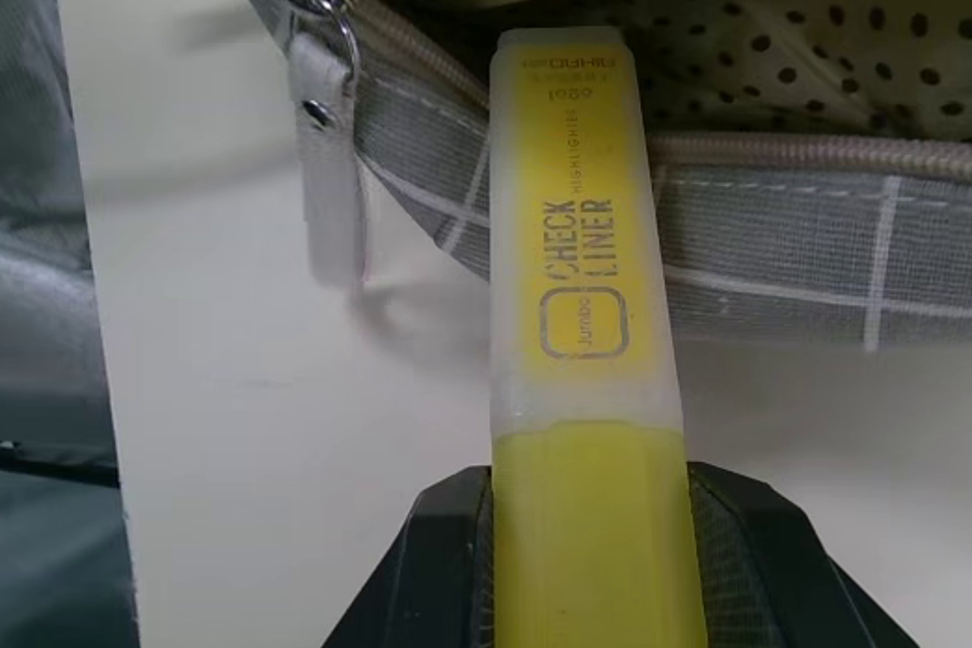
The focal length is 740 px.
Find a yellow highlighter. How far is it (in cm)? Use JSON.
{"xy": [600, 630], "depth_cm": 7.8}
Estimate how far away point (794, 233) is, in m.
0.113
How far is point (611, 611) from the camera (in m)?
0.079
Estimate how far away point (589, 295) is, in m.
0.099
